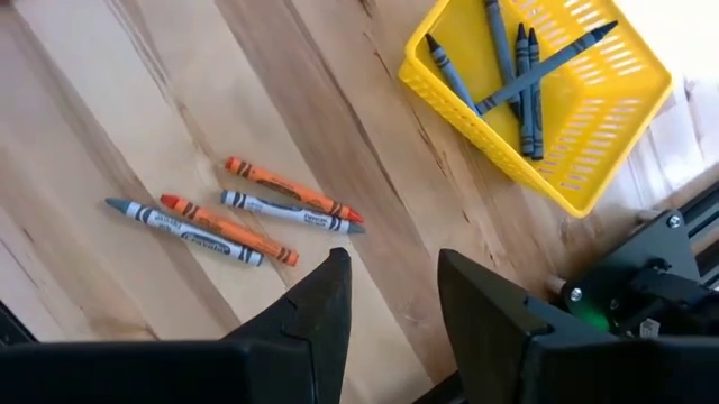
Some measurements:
the yellow basket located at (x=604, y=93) up/down offset (gripper frame):
up by 3.8 centimeters
claw alignment to the grey crayon located at (x=592, y=37):
right by 12.7 centimeters, then up by 7.3 centimeters
fingertips to the orange crayon located at (x=238, y=166):
14.2 centimeters
distance from camera to the blue crayon located at (x=522, y=44):
24.9 centimeters
